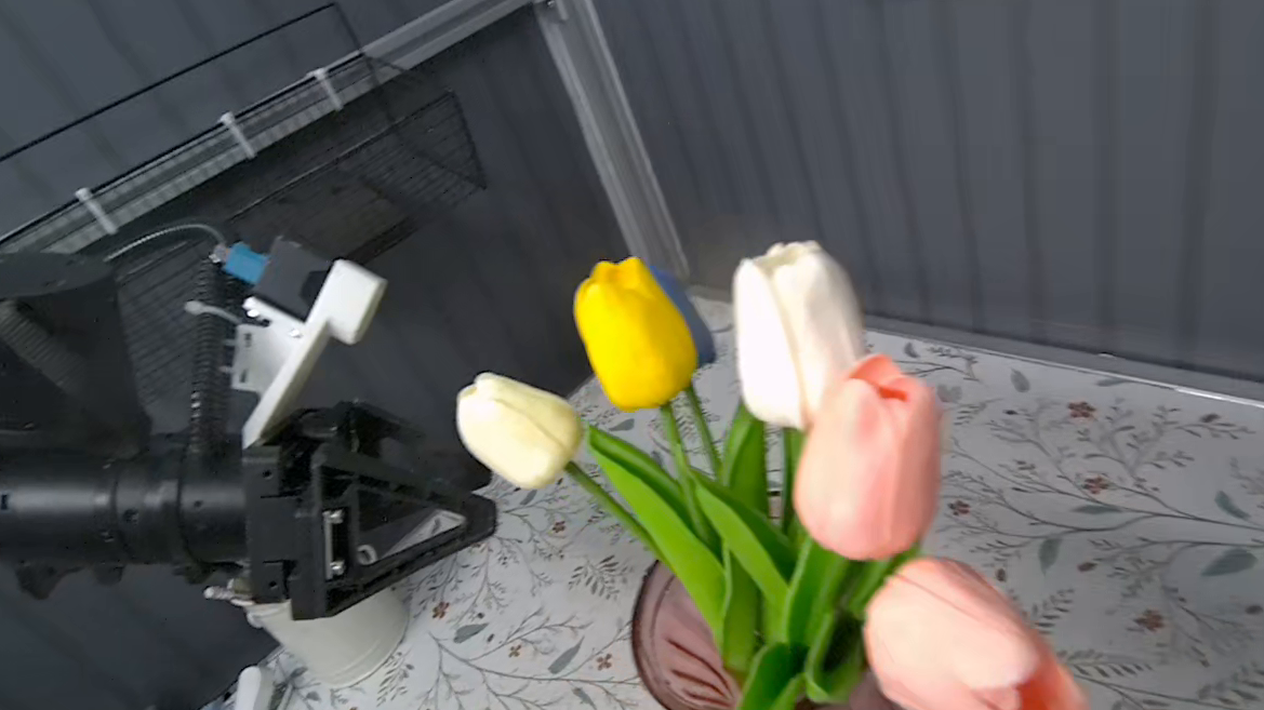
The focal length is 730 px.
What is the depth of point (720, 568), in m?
0.26
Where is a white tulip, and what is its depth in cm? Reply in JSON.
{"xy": [793, 292], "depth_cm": 18.5}
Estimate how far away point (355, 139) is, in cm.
70.7
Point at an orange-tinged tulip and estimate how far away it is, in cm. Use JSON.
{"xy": [873, 450], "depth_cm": 16.5}
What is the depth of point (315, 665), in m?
0.62
